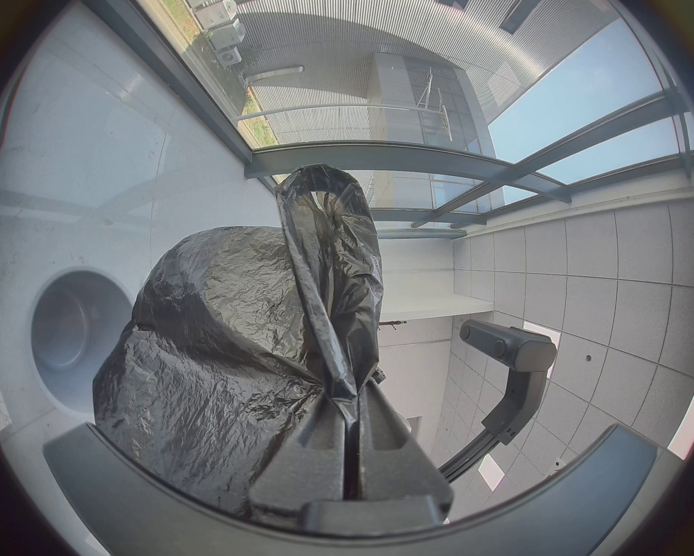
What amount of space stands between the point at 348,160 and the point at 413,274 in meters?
2.79

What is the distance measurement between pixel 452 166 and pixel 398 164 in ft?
1.30

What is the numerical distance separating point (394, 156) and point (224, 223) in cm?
111.0

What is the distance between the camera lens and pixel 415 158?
1.08 meters

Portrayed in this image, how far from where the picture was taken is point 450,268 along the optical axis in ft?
11.62

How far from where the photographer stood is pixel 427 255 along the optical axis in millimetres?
3498

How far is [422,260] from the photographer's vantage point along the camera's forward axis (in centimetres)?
349.5

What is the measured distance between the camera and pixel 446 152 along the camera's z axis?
108.0 cm

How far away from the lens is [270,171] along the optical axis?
1.07 meters

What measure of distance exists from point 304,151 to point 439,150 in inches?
35.46

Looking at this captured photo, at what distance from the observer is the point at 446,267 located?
3.53 m

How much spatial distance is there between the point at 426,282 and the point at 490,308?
4.162ft

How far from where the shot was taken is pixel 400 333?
349.1 cm

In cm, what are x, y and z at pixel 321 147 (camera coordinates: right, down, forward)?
(-16.0, -82.5, 106.0)

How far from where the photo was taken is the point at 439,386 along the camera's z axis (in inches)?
134.48

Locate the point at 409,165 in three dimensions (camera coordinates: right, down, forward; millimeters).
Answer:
(407, -723, 1093)

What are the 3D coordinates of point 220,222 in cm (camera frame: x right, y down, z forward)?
(-68.9, -30.2, 90.2)
